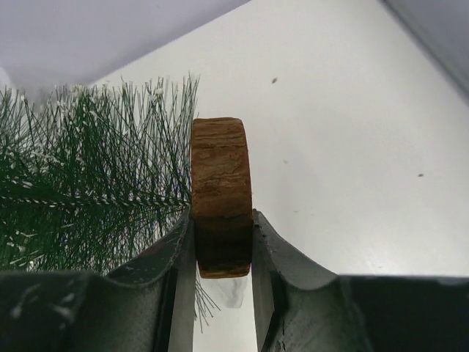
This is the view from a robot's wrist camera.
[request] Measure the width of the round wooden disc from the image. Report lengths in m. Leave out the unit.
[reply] 0.026
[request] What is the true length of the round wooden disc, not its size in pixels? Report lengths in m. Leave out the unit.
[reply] 0.077
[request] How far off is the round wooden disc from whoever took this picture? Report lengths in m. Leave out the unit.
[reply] 0.127
